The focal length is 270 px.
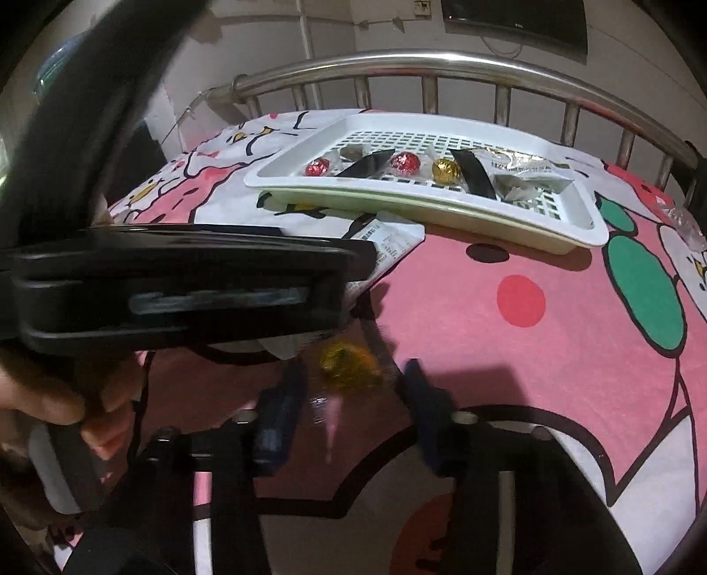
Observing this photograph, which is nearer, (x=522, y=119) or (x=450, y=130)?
(x=450, y=130)

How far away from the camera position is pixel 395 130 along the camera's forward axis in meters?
0.336

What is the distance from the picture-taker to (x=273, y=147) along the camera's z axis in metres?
0.370

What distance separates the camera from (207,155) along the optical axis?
1.311ft

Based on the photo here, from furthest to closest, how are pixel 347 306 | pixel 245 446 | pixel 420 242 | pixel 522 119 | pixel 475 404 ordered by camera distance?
pixel 522 119 > pixel 420 242 > pixel 347 306 > pixel 475 404 > pixel 245 446

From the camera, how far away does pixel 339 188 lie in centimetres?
18.2

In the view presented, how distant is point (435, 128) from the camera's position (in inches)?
12.36

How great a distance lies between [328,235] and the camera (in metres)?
0.203

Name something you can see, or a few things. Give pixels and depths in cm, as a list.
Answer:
- gold candy [349,365]: 12.4 cm

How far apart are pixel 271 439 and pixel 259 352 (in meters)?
0.079

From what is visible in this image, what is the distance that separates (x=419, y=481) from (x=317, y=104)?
0.636 metres

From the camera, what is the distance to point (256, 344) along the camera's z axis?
0.483 feet

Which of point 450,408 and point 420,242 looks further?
point 420,242

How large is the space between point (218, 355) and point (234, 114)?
0.754 meters

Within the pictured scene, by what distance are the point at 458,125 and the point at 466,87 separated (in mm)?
163

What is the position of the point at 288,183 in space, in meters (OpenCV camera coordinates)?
(-0.049, -0.089, 0.199)

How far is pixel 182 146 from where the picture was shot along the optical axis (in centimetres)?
50.7

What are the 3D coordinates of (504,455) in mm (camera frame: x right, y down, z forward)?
(45, 47, 60)
